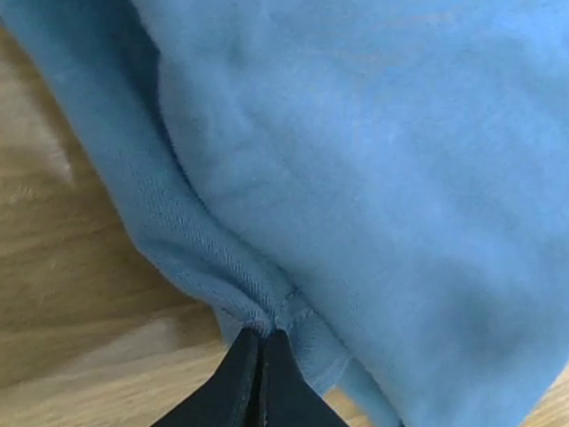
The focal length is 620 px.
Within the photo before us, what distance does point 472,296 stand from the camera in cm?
18.0

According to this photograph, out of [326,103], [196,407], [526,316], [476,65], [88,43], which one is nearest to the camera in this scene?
[196,407]

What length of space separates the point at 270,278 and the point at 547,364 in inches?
4.79

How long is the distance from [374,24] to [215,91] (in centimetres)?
4.1

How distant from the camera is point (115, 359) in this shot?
0.502 ft

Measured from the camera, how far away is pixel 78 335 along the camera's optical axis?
0.14 metres

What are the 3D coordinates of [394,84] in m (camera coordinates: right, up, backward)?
(0.026, 0.030, -0.148)

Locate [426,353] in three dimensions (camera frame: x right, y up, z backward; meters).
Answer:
(0.041, -0.040, -0.177)

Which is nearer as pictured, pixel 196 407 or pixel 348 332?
pixel 196 407

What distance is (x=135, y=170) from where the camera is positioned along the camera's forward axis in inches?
4.76

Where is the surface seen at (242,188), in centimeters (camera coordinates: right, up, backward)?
(-0.9, 0.5, -12.9)

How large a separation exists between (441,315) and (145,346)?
82 millimetres

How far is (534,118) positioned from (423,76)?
4.4 cm

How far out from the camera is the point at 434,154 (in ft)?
0.52

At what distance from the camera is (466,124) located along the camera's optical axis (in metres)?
0.16

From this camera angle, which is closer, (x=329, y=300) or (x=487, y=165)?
(x=329, y=300)

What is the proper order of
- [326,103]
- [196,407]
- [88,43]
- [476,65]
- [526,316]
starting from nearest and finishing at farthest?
1. [196,407]
2. [88,43]
3. [326,103]
4. [476,65]
5. [526,316]

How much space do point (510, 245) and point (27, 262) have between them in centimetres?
13.3

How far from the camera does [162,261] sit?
0.13 meters

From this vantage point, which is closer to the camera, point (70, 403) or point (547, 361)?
point (70, 403)

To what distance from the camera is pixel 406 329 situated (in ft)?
0.55

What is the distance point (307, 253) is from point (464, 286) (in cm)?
6.1

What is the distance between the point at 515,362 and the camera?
0.662ft
